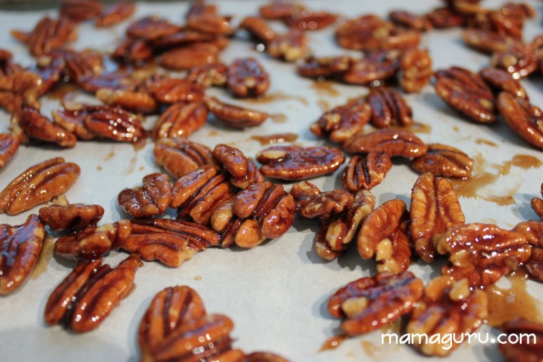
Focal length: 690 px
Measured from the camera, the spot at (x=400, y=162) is 0.27 meters away.
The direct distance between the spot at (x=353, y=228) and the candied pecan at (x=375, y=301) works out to 0.03 meters.
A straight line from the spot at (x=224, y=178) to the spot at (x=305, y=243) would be 0.04 meters long.
